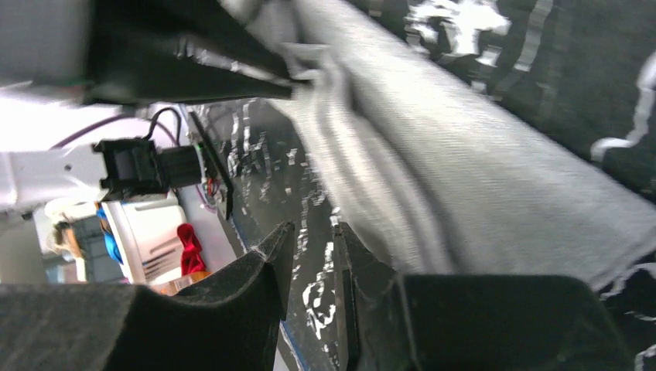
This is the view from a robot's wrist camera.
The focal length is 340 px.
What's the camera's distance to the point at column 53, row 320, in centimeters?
3.1 centimeters.
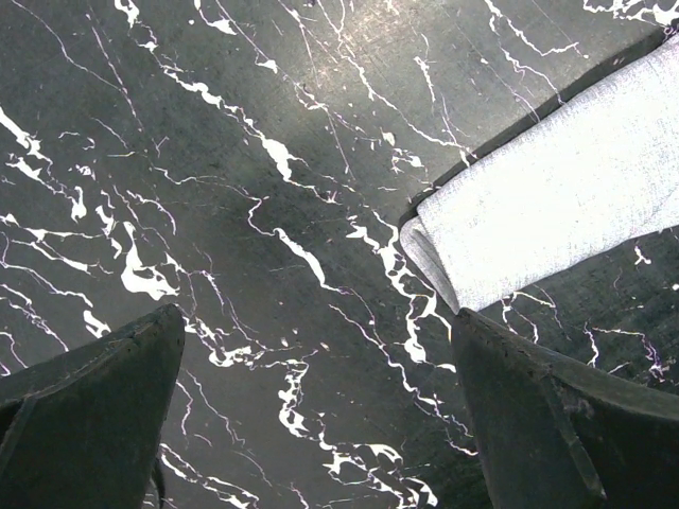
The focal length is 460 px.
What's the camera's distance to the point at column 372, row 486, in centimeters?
36.0 centimeters.
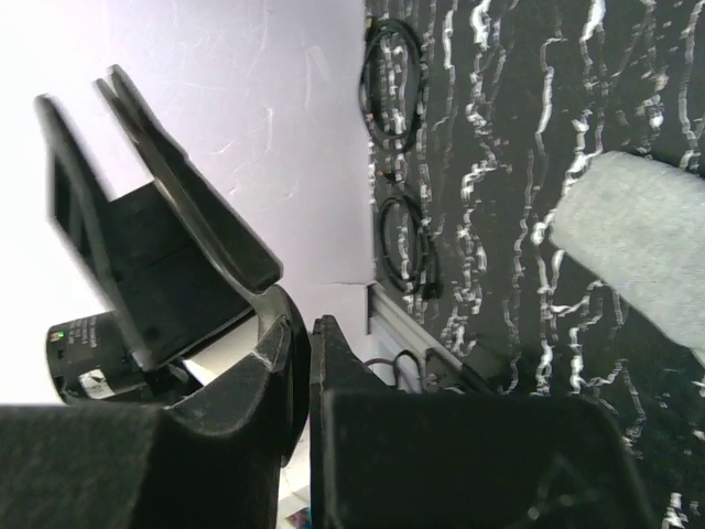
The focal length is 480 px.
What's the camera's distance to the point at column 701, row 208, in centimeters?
25.8 centimeters.
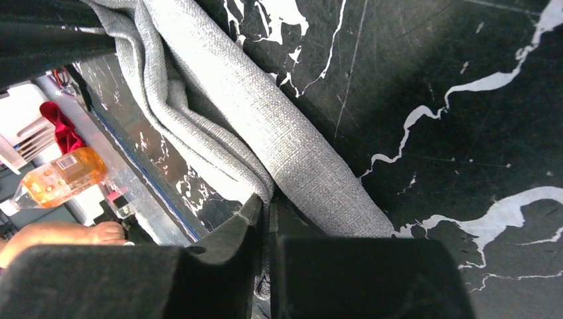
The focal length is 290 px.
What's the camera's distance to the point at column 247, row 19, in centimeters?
11.1 centimeters.
